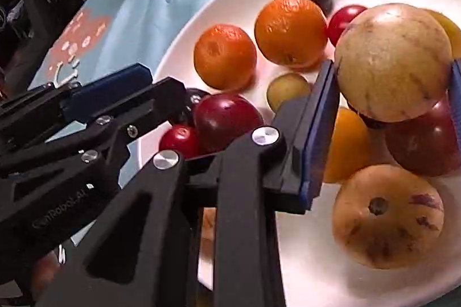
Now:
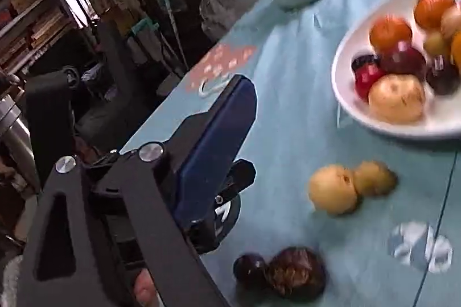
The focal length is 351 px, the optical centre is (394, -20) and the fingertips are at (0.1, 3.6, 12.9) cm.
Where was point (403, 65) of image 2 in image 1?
[223, 135]
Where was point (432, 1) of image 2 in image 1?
[286, 12]
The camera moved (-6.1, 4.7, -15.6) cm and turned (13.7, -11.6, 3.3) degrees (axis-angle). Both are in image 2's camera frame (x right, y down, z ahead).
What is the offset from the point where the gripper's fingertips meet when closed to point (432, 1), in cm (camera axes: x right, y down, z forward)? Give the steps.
In image 1: (286, 12)
Lens distortion: small
Corrected for the turn = (286, 12) rotated by (-13.7, 11.6, -3.3) degrees = (361, 102)
Parallax in y = 102 - 1 = 101 px
Pixels from centre = 102 - (-20) = 122 px
Depth = (focal length * move down - pixels from centre * move ahead) / parallax = (351 * 4.7 - 122 * (-15.6)) / 101 = (1649.7 - (-1903.2)) / 101 = 3552.9 / 101 = 35.2 cm
Right of the camera = (x - centre x) * depth / focal length = (432 - 394) * 35.2 / 351 = 3.8 cm
Down from the camera = (y - centre y) * depth / focal length = (1 - (-20)) * 35.2 / 351 = 2.1 cm
From the fingertips = (right, down, depth) - fingertips = (3.8, 2.1, 35.2) - (0.1, 3.6, 12.9) = (3.7, -1.5, 22.3) cm
Between the fingers? no
